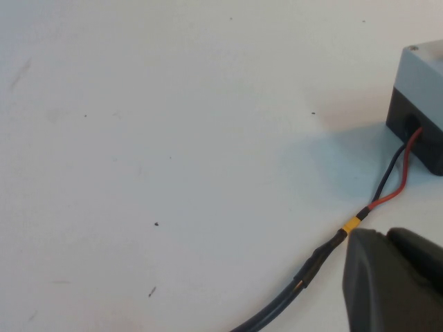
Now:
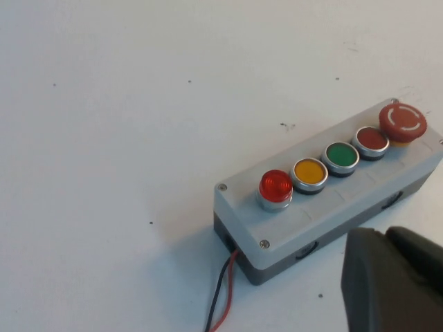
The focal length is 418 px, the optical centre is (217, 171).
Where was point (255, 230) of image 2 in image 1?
out of view
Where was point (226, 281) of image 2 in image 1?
[400, 166]
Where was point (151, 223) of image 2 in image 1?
[313, 113]
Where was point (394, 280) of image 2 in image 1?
on the gripper
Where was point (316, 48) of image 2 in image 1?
out of view
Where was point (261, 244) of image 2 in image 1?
out of view
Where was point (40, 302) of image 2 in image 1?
[195, 157]
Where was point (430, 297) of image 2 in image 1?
on the gripper
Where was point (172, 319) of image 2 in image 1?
[331, 189]
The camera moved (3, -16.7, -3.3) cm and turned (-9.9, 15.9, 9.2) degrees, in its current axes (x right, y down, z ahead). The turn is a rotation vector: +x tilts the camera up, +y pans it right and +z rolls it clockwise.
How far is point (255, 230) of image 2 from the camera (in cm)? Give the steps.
Match in image 1: out of view, so can't triangulate
Depth by eye ≈ 31.4 cm
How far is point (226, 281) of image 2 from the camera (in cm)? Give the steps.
Match in image 1: (400, 166)
Lens distortion: small
With the camera's turn undone = (400, 166) rotated by (9.9, -15.9, -9.2) degrees = (268, 77)
Disparity in y = 77 − 281 = -204 px
Pixels from centre = 77 − 171 = -94 px
Depth = (focal length × move down − pixels from centre × move ahead) ÷ disparity = (418 × (-16.7) − (-94) × (-3.3)) ÷ (-204) = (-6980.6 − 310.2) ÷ (-204) = -7290.8 ÷ (-204) = 35.7 cm
